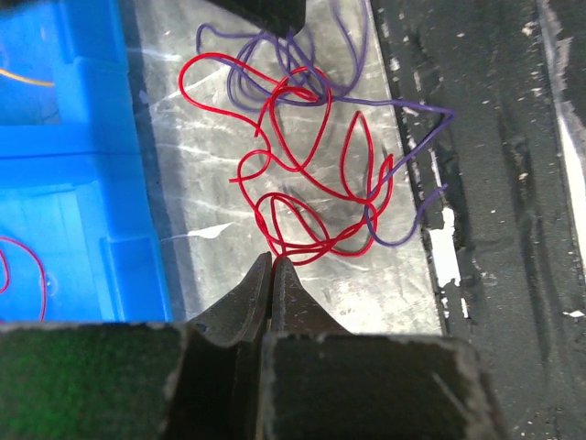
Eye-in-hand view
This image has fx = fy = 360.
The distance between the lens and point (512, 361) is 6.9 inches.
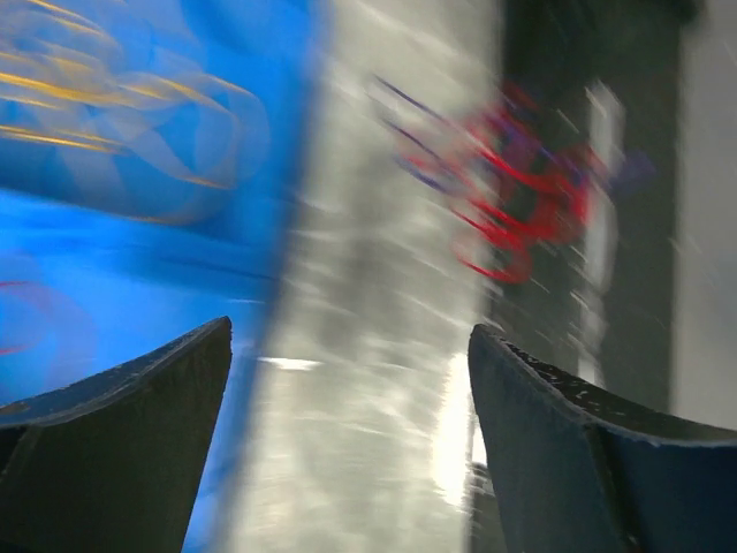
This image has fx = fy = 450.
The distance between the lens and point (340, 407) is 11.0 inches.
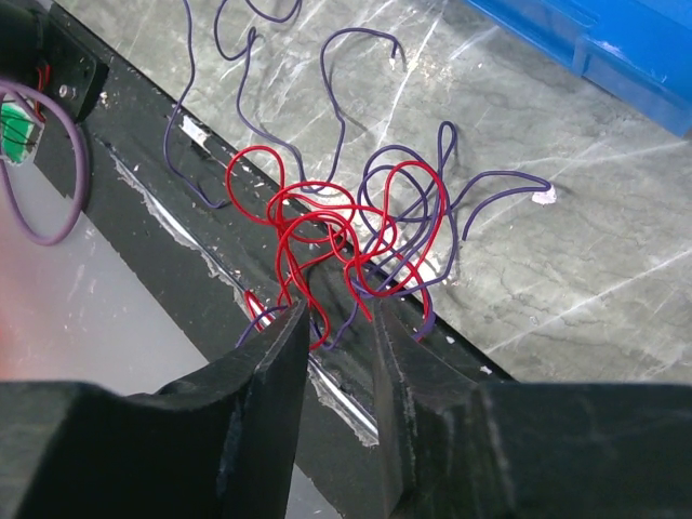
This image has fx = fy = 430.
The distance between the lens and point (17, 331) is 15.1 inches.
